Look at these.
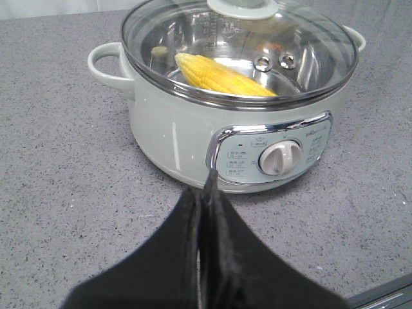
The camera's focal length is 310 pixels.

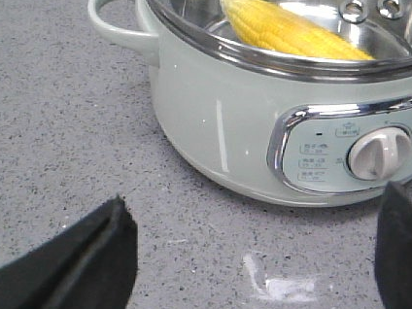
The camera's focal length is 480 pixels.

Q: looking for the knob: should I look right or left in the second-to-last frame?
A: Right
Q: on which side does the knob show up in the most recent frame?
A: Right
